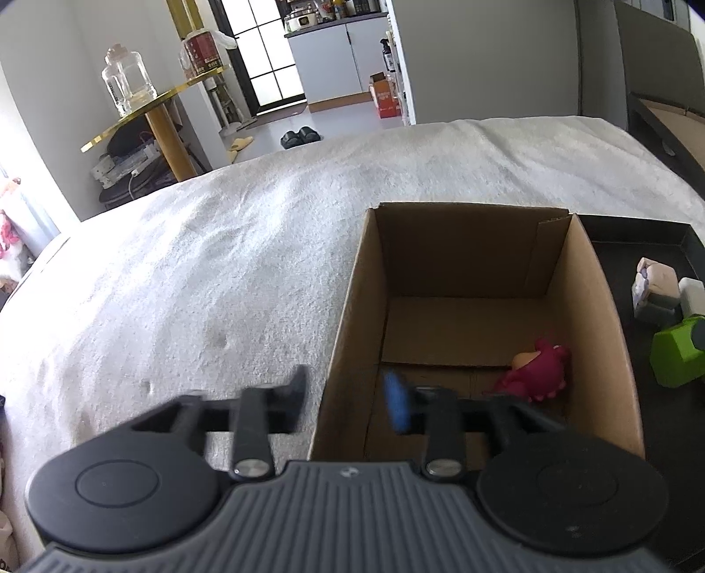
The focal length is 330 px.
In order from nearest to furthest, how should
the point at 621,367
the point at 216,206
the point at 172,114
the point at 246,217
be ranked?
the point at 621,367 < the point at 246,217 < the point at 216,206 < the point at 172,114

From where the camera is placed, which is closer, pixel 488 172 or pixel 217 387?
pixel 217 387

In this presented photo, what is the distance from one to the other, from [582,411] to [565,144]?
46.8 centimetres

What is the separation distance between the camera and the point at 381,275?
231 mm

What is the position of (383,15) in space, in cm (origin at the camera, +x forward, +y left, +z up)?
(168.9, -26.4, 195.9)

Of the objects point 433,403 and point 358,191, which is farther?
point 358,191

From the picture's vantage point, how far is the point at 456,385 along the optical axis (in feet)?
0.666

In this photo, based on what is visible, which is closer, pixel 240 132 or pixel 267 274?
pixel 267 274

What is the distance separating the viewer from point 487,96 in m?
1.169

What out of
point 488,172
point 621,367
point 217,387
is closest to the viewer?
point 621,367

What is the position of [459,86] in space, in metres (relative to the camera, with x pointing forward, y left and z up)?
(1.155, -0.490, 0.892)

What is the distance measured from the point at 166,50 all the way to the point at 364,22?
4.553ft

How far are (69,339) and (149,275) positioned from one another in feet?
0.595

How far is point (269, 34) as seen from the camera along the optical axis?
6.991 ft

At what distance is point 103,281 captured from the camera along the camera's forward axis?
0.464 meters

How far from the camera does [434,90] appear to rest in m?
1.188

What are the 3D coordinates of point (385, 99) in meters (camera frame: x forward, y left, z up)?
(1.730, -0.236, 1.162)

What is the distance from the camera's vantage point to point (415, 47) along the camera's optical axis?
1050 mm

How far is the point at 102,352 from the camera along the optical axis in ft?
1.078

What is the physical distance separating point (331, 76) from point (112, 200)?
1.805 meters

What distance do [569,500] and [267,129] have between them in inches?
106.03

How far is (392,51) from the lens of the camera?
1256 mm

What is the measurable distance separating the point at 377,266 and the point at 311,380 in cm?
9.7
